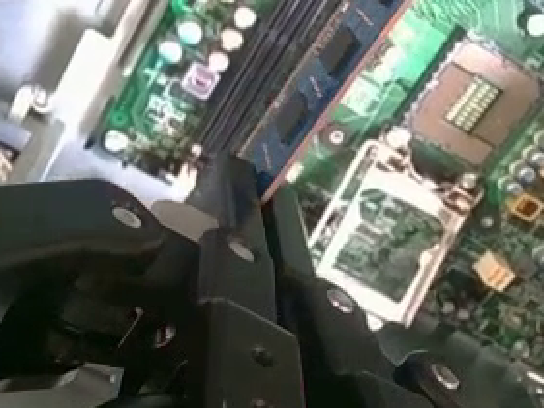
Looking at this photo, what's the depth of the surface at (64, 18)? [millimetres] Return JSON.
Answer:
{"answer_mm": 282}
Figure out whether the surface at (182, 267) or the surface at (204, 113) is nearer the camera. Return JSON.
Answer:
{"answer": "surface at (182, 267)"}
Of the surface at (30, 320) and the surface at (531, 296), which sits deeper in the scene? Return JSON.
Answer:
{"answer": "surface at (531, 296)"}
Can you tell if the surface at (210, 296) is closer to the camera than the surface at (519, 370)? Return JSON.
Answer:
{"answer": true}
